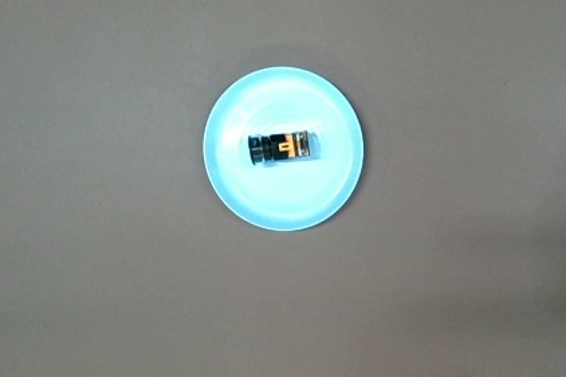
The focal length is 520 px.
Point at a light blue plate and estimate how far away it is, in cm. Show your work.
Pixel: (286, 193)
Endpoints: (283, 67), (283, 230)
Apparent size = 230 - 67 = 163 px
True size ≈ 18.5 cm
Depth = focal length · true size / apparent size = 520 · 18.5 / 163 = 59.0 cm
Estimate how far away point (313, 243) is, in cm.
63.3
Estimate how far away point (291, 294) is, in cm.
64.4
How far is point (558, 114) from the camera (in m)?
0.599
